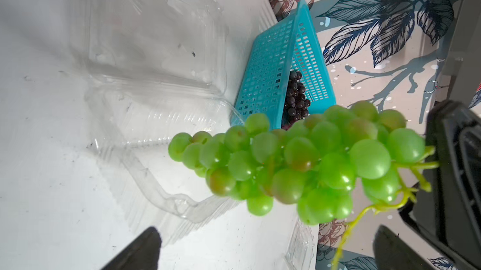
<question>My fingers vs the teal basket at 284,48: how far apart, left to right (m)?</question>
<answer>Right 0.031 meters.</answer>
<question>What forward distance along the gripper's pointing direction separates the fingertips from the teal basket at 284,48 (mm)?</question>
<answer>285 millimeters.</answer>
